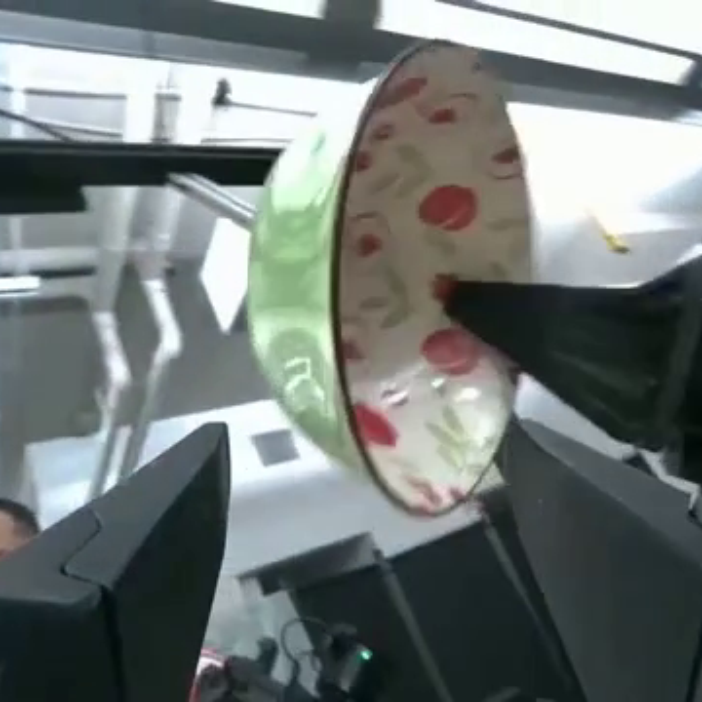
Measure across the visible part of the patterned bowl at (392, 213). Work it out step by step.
Physical size ≈ 11.2 cm
Edge pixels: (361, 472), (422, 43)
Size in pixels = √((422 − 361)² + (472 − 43)²) = 433 px
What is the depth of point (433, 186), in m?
0.206
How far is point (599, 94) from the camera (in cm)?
176.3
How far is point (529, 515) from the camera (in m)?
0.099
